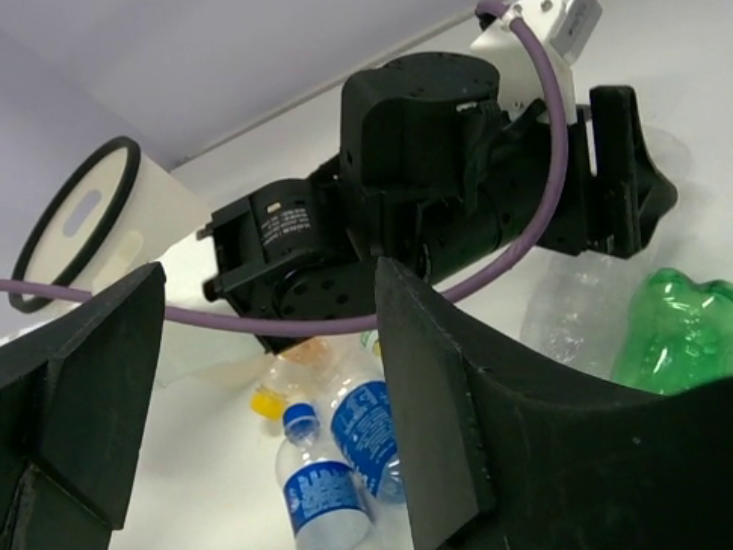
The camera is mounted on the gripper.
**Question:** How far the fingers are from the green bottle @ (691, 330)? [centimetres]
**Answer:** 28 centimetres.

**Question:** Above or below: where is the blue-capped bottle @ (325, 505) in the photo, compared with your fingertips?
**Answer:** Below.

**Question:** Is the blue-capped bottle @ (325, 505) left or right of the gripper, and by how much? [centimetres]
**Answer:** Right: 3 centimetres.

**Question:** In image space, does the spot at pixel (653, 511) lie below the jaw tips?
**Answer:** Yes.

